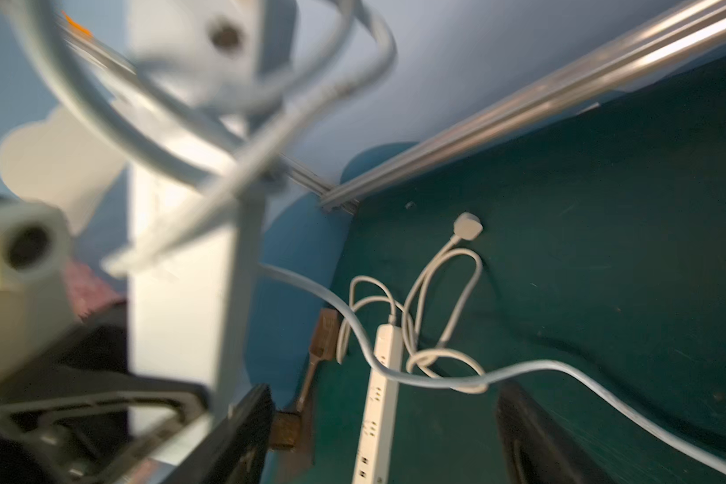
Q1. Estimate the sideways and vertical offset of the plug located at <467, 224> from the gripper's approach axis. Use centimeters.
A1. Right 12.7 centimeters and down 9.1 centimeters.

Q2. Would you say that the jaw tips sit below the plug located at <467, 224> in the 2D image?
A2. Yes.

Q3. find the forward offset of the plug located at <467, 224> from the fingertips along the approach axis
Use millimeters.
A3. Approximately 333 millimeters.

